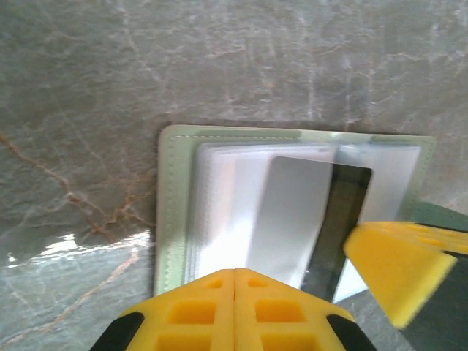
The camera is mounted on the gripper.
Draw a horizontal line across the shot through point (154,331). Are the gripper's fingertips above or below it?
The gripper's fingertips appear above point (154,331) in the shot.

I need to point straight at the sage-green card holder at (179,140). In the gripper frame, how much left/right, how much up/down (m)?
It's 0.019 m to the left and 0.040 m up.

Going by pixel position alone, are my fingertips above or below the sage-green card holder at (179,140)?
In the picture, the fingertips are below the sage-green card holder at (179,140).

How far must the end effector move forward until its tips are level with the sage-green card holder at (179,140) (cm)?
2.3 cm ahead.

